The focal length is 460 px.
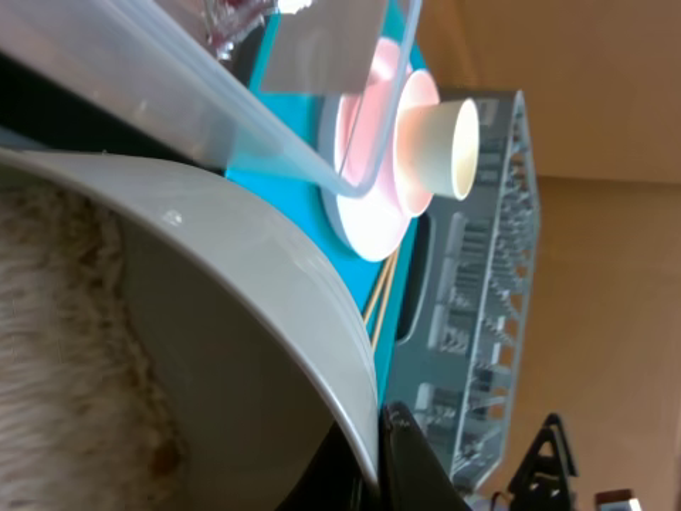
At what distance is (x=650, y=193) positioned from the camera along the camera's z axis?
101.1 cm

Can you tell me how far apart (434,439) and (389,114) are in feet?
1.185

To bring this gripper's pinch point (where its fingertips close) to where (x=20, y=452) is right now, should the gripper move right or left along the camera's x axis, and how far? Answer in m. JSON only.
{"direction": "left", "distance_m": 0.087}

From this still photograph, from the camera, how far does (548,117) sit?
2.712ft

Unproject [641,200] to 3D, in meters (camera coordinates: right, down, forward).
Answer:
(0.704, -0.128, 1.017)

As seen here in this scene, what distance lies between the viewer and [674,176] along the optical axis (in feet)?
2.990

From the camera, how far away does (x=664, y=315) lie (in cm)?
97.4

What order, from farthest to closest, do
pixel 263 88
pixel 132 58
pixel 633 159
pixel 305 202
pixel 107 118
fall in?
1. pixel 633 159
2. pixel 305 202
3. pixel 263 88
4. pixel 107 118
5. pixel 132 58

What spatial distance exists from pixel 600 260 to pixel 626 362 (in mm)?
241

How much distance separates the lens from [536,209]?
31.24 inches

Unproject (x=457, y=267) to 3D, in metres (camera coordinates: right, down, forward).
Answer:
(0.129, 0.013, 0.497)

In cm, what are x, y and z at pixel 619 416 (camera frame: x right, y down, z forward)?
(63.3, 36.6, 99.1)

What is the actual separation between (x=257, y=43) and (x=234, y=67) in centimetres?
1.8

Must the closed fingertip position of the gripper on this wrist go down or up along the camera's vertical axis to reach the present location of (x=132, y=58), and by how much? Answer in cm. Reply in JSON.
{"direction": "up", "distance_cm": 8.8}

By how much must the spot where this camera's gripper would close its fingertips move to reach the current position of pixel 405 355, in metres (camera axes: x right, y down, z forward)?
(0.063, 0.073, 0.397)

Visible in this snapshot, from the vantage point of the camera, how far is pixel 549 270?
1.092 metres

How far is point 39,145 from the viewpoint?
173mm

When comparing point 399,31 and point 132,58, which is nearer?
point 132,58

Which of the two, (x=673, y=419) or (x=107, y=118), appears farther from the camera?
(x=673, y=419)

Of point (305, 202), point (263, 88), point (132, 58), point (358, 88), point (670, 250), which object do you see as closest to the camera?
point (132, 58)

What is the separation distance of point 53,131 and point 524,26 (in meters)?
0.635

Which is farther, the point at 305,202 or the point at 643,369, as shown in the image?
the point at 643,369

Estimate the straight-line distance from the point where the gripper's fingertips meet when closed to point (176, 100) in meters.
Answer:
0.116

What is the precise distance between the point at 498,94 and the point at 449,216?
155 millimetres

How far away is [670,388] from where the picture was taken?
0.955 metres

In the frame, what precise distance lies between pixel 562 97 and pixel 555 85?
0.120ft

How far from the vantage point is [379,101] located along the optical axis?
21.3 centimetres
